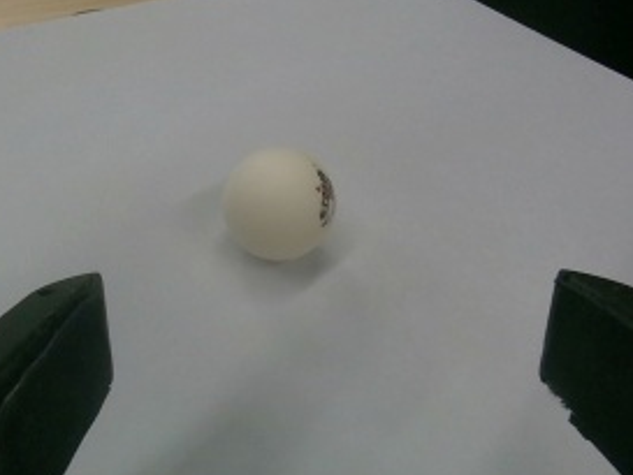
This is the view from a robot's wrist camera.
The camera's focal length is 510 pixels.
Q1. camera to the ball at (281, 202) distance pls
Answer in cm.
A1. 16.2 cm.

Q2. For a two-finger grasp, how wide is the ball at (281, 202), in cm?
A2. 3.7 cm.

